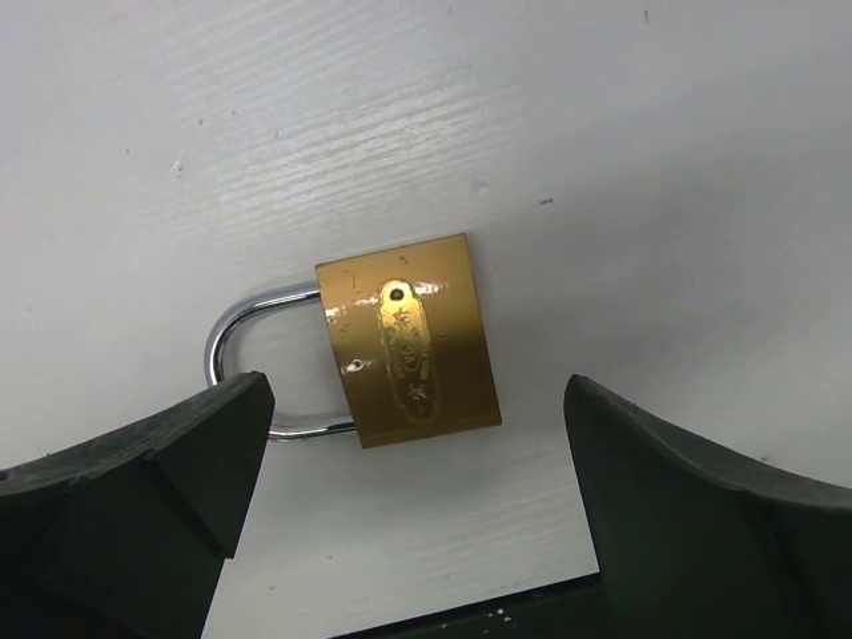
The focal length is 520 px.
Q1. What is the forward (approach-axis) distance from the jaw tips to the brass padlock @ (404, 320) in cm? Number only.
A1. 2.6

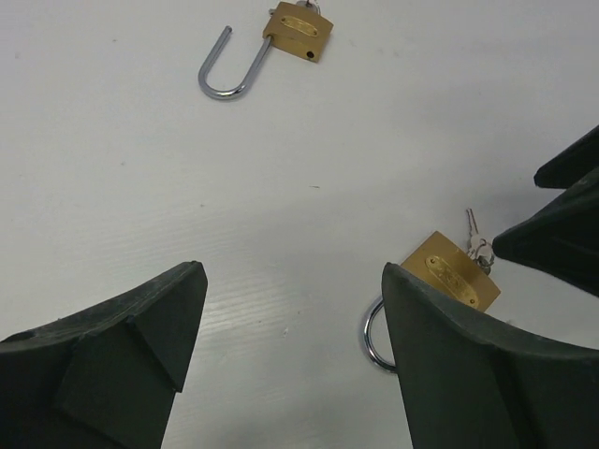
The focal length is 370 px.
Q2. What is the forward (approach-axis) distance from the jaw tips to the brass padlock @ (298, 30) in cm? Number only.
A2. 27.6

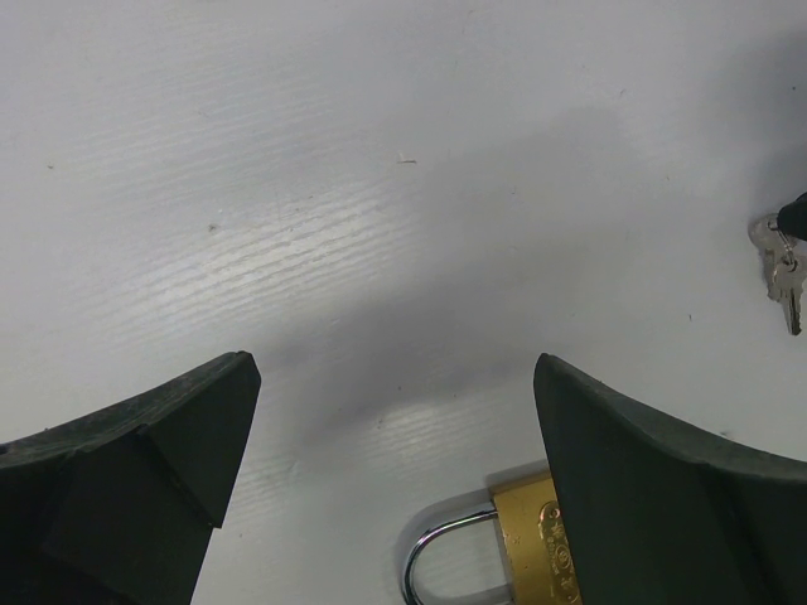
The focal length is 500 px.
Q3. What is the forward (approach-axis) distance from the jaw tips to the key @ (783, 280) in cm? Number only.
A3. 8.6

